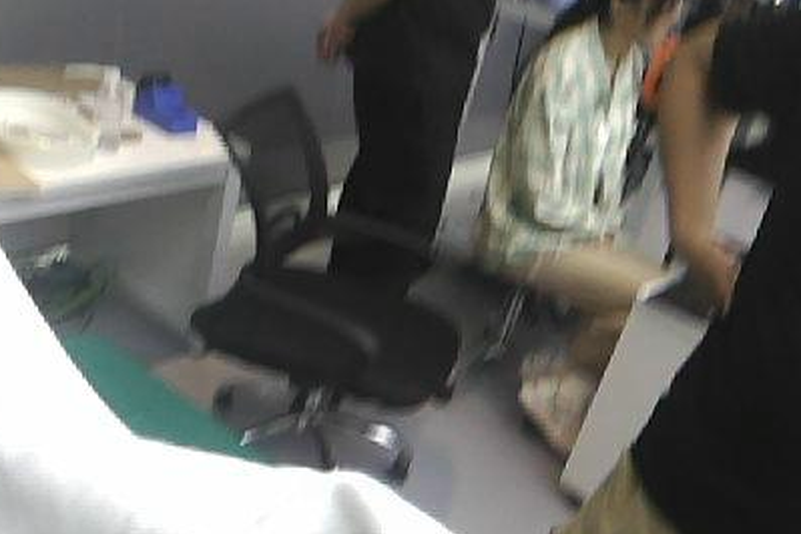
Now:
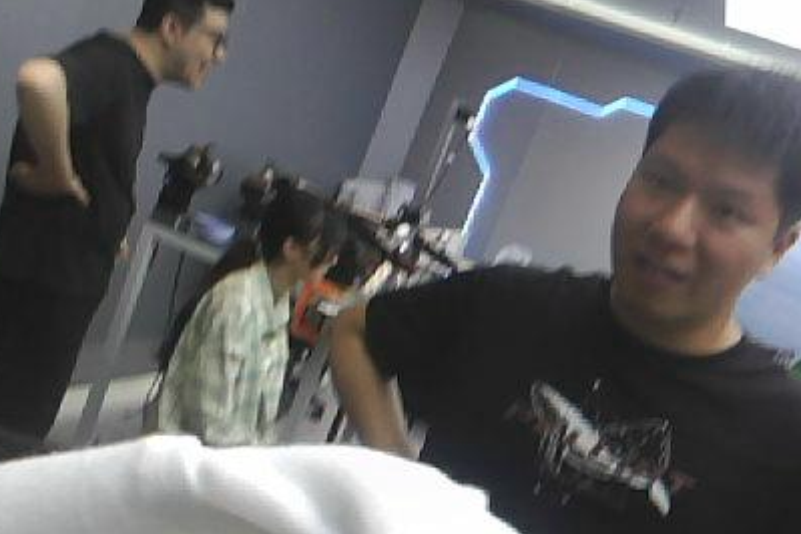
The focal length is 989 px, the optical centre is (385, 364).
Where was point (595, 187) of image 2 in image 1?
out of view
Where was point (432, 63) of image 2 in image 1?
out of view
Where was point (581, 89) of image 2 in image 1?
out of view
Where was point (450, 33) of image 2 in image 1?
out of view
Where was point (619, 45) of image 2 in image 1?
out of view
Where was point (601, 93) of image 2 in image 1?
out of view
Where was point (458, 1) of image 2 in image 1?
out of view
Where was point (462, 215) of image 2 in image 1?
out of view
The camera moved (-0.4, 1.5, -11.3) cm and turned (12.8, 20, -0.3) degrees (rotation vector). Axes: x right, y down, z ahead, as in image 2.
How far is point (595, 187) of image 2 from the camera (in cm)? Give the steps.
In image 1: out of view, so can't triangulate
Depth by eye ≈ 509.2 cm
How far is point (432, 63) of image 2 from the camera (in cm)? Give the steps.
In image 1: out of view, so can't triangulate
Depth by eye ≈ 528.1 cm
